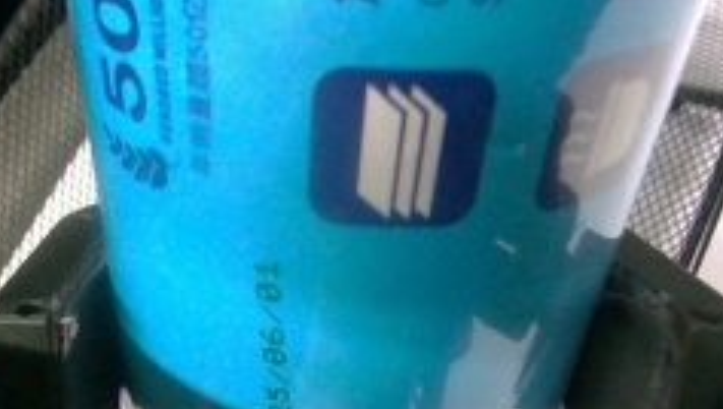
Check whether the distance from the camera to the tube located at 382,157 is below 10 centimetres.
Yes
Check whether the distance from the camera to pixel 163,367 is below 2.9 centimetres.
No
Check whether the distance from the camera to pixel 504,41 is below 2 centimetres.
No
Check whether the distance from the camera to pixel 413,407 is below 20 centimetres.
Yes
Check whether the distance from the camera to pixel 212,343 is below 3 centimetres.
No
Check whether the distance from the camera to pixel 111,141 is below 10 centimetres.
Yes
